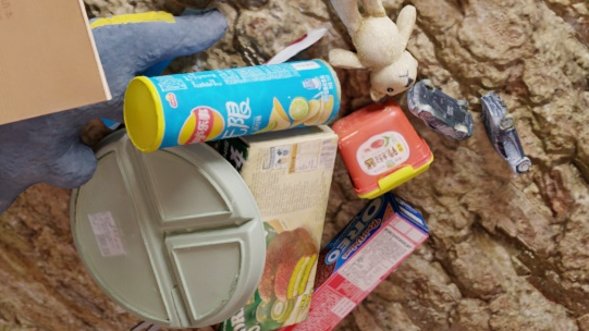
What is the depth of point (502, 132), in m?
1.085
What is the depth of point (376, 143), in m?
1.029
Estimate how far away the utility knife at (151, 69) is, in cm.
101.3
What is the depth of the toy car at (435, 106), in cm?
108.0
